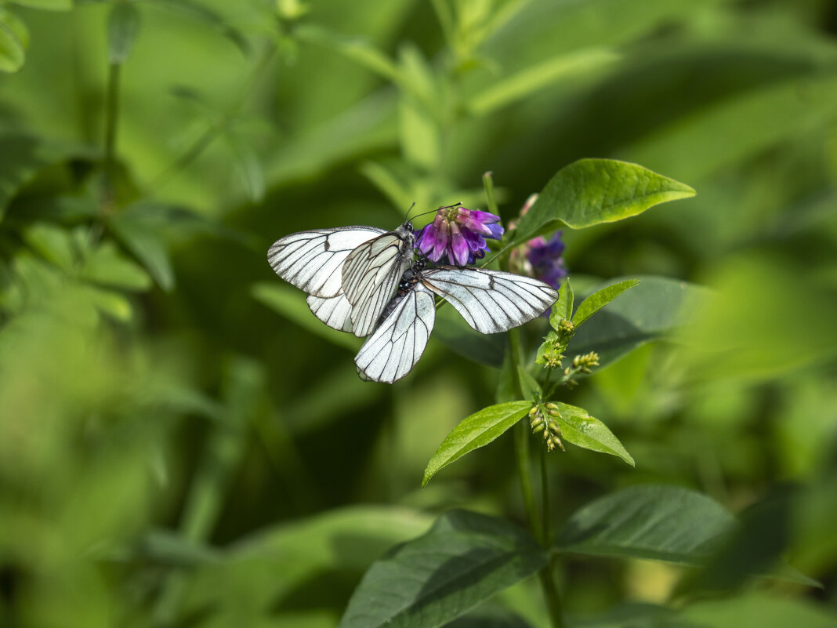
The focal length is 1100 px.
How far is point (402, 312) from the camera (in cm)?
31.1
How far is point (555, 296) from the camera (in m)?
0.288
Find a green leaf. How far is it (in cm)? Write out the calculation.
Location: (596, 196)
Opposite edges: (520, 219), (688, 186)
Span in pixels = sqrt((688 - 520)**2 + (219 - 186)**2) = 171 px
True span ~ 4.5 cm
Depth = focal length * true span / span in pixels = 1100 * 4.5 / 171 = 28.9 cm
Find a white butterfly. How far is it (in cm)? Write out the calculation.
Location: (464, 295)
Opposite edges: (355, 357), (548, 284)
Span in pixels = sqrt((548 - 355)**2 + (357 - 284)**2) = 206 px
True span ~ 5.7 cm
Depth = focal length * true span / span in pixels = 1100 * 5.7 / 206 = 30.4 cm
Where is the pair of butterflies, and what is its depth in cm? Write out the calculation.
Location: (396, 292)
Opposite edges: (273, 269), (546, 309)
Span in pixels = sqrt((546 - 273)**2 + (309 - 269)**2) = 276 px
True span ~ 7.9 cm
Depth = focal length * true span / span in pixels = 1100 * 7.9 / 276 = 31.5 cm
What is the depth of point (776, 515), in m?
0.237
